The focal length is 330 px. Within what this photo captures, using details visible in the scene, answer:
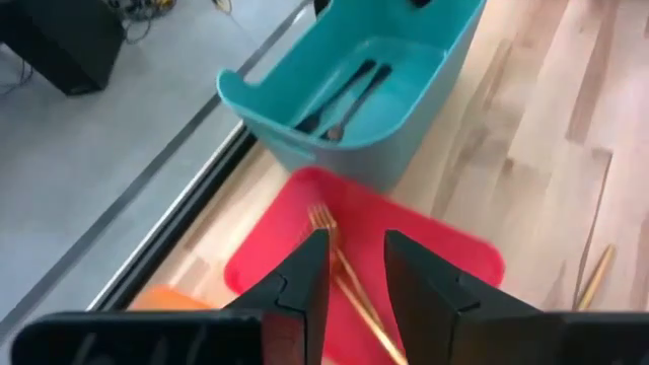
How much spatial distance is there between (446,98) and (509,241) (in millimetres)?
182

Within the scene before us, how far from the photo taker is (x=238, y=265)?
0.273m

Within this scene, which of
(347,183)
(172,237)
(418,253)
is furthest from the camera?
(172,237)

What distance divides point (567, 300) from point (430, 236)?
0.123 m

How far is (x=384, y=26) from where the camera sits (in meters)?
0.443

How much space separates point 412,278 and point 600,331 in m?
0.045

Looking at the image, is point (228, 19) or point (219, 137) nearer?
point (219, 137)

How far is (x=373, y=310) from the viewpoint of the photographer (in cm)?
28.6

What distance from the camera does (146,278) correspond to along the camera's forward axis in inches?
13.54

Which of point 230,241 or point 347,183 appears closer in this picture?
point 347,183

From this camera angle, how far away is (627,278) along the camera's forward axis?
266 millimetres

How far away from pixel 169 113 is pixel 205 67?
0.367m

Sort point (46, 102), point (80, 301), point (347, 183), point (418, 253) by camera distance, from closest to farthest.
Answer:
point (418, 253) < point (347, 183) < point (80, 301) < point (46, 102)

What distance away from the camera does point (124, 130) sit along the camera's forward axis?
1797 mm

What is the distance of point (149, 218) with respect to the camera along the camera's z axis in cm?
145.8

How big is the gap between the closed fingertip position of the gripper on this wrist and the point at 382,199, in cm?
16.6

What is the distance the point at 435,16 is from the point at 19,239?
201.6 cm

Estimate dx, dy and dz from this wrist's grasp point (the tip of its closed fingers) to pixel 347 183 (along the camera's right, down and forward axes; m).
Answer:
(0.007, -0.021, 0.174)

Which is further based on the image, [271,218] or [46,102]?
[46,102]

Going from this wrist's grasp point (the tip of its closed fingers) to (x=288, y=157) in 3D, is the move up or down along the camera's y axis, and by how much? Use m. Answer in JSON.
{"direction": "up", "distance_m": 0.047}

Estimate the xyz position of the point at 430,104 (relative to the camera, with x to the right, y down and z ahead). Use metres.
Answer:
(0.095, -0.074, 0.301)

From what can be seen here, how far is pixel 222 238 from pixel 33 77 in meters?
2.803

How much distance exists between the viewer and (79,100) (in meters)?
2.014

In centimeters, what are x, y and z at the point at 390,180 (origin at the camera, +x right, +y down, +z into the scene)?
(6.3, -0.5, 32.8)

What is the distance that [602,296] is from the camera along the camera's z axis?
0.862 ft

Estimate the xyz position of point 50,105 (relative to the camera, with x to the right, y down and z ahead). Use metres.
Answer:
(-1.745, -0.502, 2.045)

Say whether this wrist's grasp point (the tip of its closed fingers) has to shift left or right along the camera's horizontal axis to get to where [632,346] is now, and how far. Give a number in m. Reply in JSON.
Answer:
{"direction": "right", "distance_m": 0.024}
